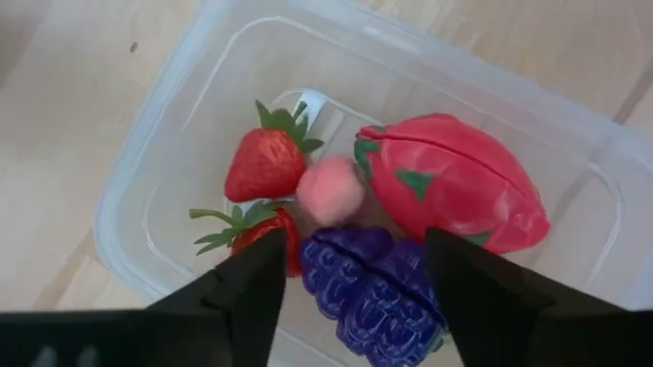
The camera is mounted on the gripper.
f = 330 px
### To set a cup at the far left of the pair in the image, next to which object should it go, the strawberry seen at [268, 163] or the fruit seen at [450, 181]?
the strawberry

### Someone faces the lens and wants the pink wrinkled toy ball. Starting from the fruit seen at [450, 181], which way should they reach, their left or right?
right

